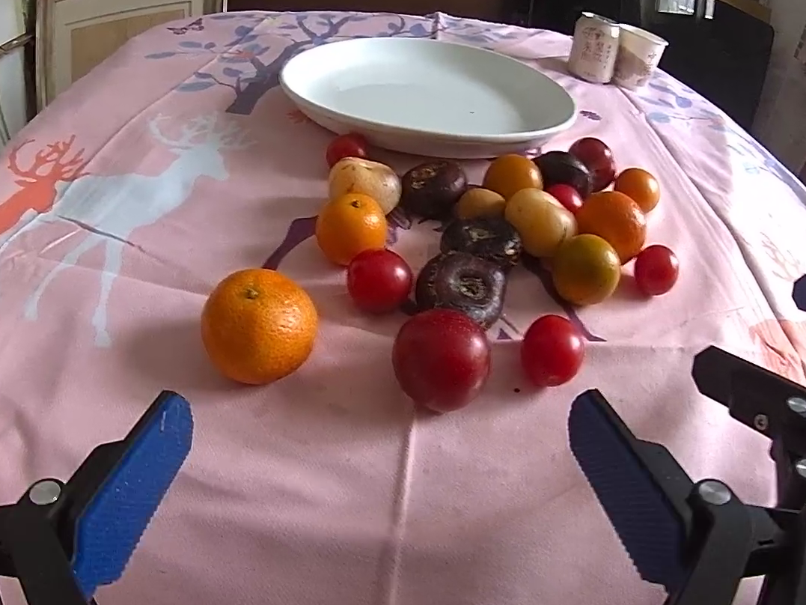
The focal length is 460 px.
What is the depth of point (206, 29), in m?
0.584
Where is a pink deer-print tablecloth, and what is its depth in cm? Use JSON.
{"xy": [311, 523], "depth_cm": 13.8}
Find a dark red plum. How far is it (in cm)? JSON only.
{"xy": [441, 361], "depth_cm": 16.2}
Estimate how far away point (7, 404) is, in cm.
14.6
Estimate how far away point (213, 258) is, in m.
0.232
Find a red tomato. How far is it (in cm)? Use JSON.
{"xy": [552, 349], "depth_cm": 17.8}
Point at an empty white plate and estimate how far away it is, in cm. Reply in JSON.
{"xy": [426, 96], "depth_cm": 40.7}
